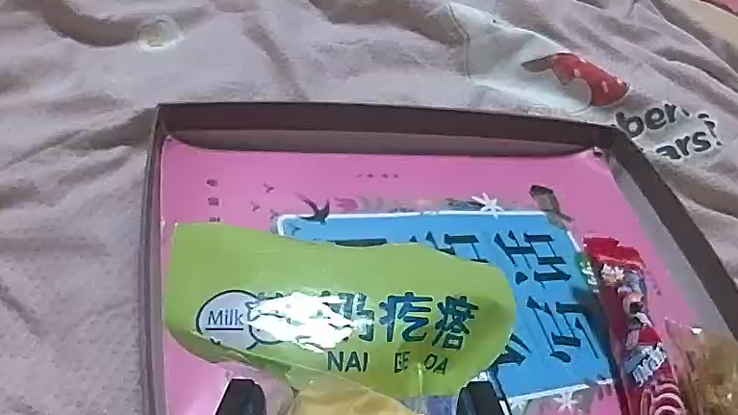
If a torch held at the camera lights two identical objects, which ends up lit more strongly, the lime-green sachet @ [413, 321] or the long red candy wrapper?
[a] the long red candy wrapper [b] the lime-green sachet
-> [b]
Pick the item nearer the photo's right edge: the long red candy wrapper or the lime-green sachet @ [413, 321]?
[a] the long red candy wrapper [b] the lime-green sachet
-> [a]
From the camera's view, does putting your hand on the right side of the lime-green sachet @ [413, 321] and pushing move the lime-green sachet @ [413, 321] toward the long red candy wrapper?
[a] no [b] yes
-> [a]
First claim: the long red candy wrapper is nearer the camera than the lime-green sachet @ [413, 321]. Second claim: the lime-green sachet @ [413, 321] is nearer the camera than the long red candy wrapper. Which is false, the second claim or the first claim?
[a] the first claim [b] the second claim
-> [a]
